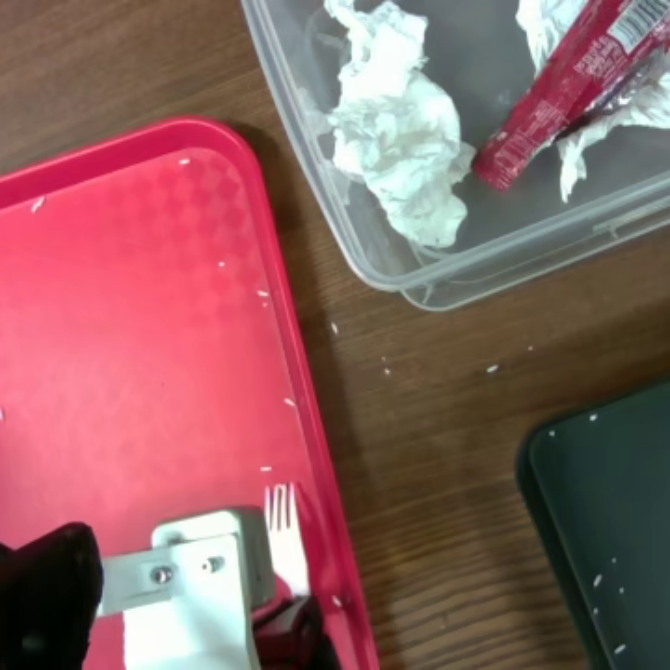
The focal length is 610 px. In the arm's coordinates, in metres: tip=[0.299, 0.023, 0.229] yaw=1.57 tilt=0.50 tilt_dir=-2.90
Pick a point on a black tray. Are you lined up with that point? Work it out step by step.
Black tray: at (611, 482)
Going straight down, the gripper lands at: (448, 423)
Gap right in the picture ~ 0.084 m
Gap up in the picture ~ -0.029 m
Picture right, in the arm's axes = (cos(yaw), sin(yaw)) = (cos(1.57), sin(1.57)) = (0.001, 1.000)
Picture up, in the arm's axes = (-sin(yaw), cos(yaw)) = (-1.000, 0.001)
Move = gap right * picture right + gap up * picture up = 0.084 * (0.001, 1.000) + (-0.029) * (-1.000, 0.001) = (0.029, 0.084) m
Goal = tip + move = (0.299, 0.023) + (0.029, 0.084) = (0.328, 0.107) m
Distance to move = sqrt(0.029**2 + 0.084**2) = 0.089 m
Lined up (within 0.02 m)? 0.089 >= 0.02, so no
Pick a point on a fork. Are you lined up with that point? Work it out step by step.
Fork: at (280, 509)
Going straight down, the gripper lands at: (448, 423)
Gap right in the picture ~ -0.094 m
Gap up in the picture ~ -0.048 m
Picture right, in the arm's axes = (cos(yaw), sin(yaw)) = (cos(1.57), sin(1.57)) = (0.001, 1.000)
Picture up, in the arm's axes = (-sin(yaw), cos(yaw)) = (-1.000, 0.001)
Move = gap right * picture right + gap up * picture up = -0.094 * (0.001, 1.000) + (-0.048) * (-1.000, 0.001) = (0.048, -0.094) m
Goal = tip + move = (0.299, 0.023) + (0.048, -0.094) = (0.347, -0.071) m
Distance to move = sqrt(0.048**2 + (-0.094)**2) = 0.106 m
Lined up (within 0.02 m)? 0.106 >= 0.02, so no
